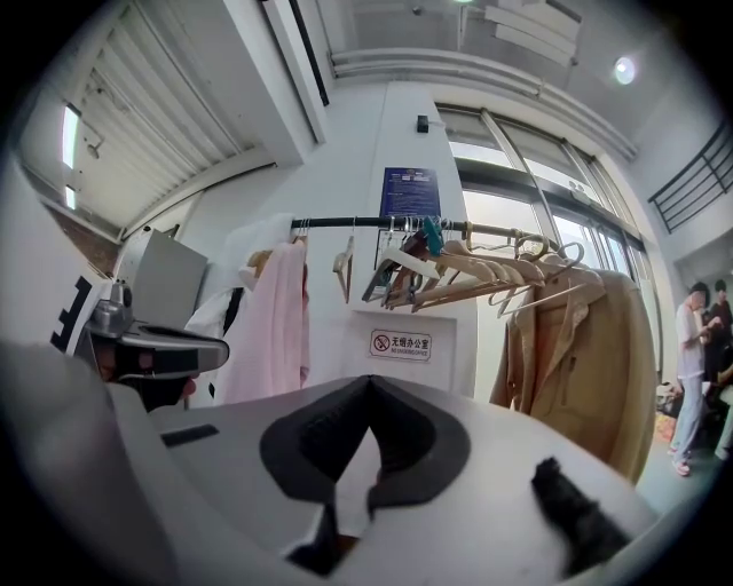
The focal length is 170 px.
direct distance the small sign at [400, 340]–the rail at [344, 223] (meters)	0.489
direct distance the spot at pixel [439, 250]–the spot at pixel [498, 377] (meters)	0.560
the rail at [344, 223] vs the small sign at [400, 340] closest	rail
